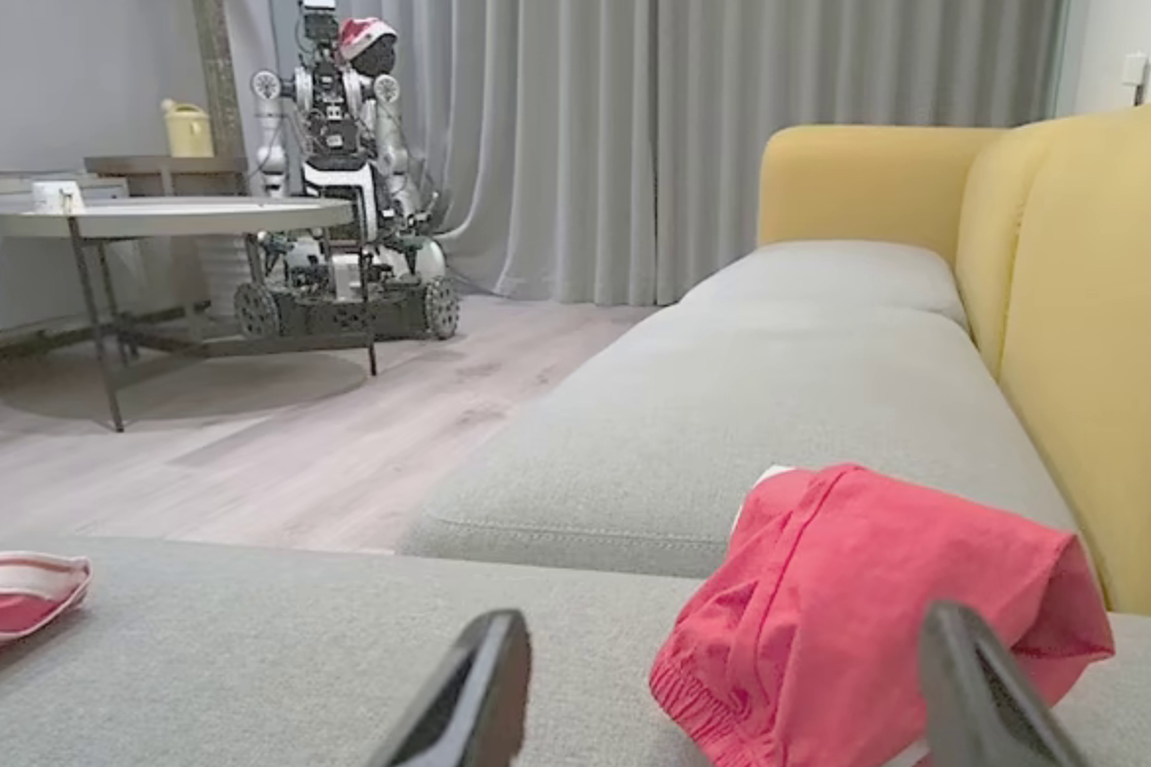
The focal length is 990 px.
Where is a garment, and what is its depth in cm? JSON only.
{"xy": [789, 693], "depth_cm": 31.0}
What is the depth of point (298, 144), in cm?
284.7
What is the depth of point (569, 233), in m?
3.817
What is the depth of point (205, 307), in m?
3.267
